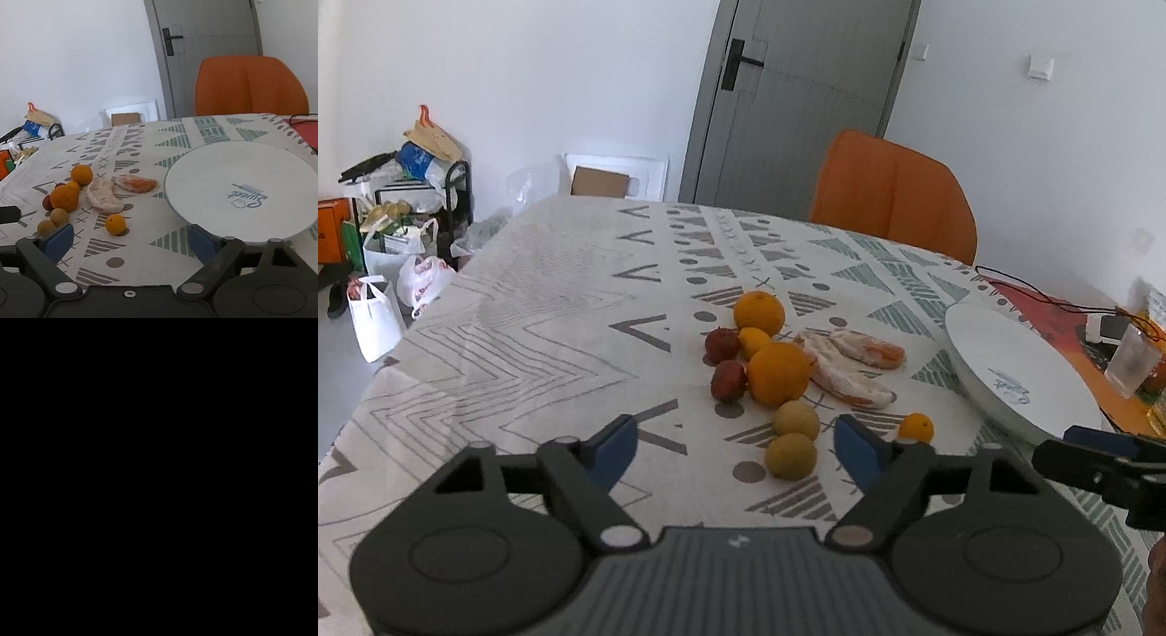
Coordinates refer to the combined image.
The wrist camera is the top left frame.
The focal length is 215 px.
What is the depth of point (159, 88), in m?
1.668
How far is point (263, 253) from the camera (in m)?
0.070
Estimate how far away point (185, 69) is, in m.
1.530
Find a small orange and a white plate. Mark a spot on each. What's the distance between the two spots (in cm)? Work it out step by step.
Small orange: pixel (115, 224), depth ≈ 25.2 cm
White plate: pixel (244, 186), depth ≈ 27.0 cm
Difference in the image plane ≈ 18.2 cm
Depth difference = 27.0 − 25.2 = 1.8 cm
Total distance = √(difference in the image plane² + depth difference²) = √(18.2² + 1.8²) = 18.3 cm
